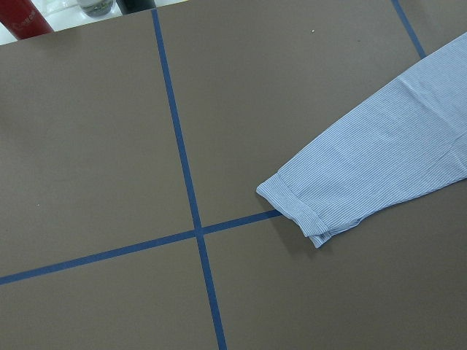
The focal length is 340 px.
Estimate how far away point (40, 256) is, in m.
0.464
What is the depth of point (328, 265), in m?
0.443
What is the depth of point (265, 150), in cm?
49.6
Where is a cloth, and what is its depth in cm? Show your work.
Pixel: (396, 149)
Edges: (357, 106), (421, 194)
Span in the image = √((421 − 357)² + (194 − 106)²) = 109 px
Physical span ≈ 15.5 cm
Distance = focal length × physical span ÷ span in the image = 340 × 15.5 ÷ 109 = 48.3 cm
